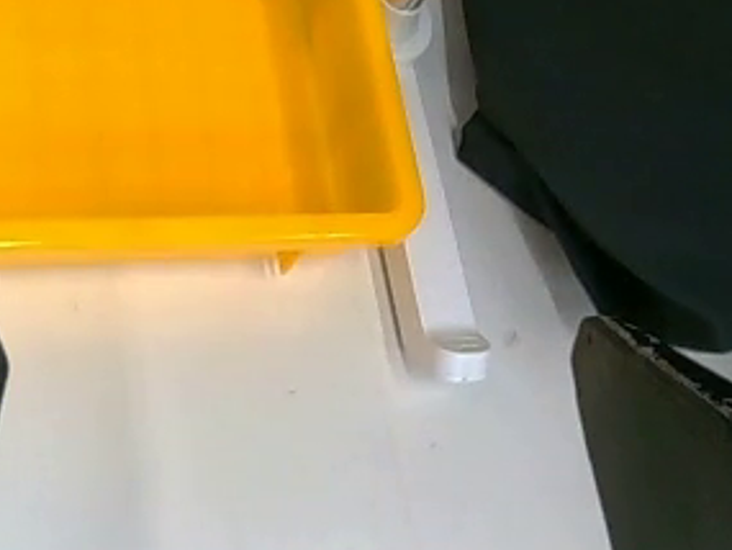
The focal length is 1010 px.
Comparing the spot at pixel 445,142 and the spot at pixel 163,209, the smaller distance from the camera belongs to the spot at pixel 163,209.
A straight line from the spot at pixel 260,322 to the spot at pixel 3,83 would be 15.5 cm long.
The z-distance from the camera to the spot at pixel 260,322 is 43.6 cm.
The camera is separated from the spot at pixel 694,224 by 42.4 cm.
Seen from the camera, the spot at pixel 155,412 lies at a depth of 40.5 cm.
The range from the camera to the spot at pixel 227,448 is 41.2 cm.
